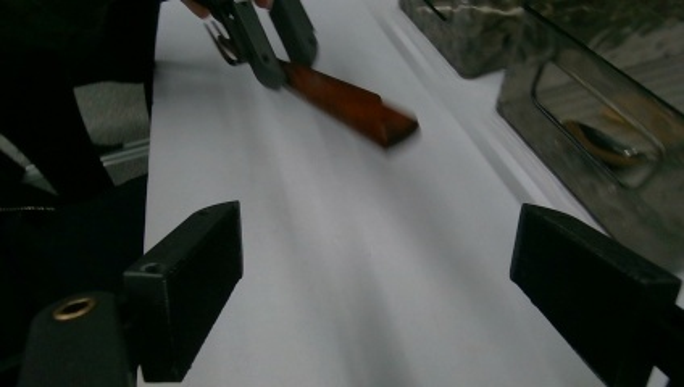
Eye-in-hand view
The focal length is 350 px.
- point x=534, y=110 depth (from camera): 22 centimeters
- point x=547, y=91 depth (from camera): 20 centimeters
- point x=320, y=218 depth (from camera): 22 centimeters
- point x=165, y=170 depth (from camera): 26 centimeters
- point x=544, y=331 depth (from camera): 17 centimeters
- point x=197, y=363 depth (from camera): 18 centimeters
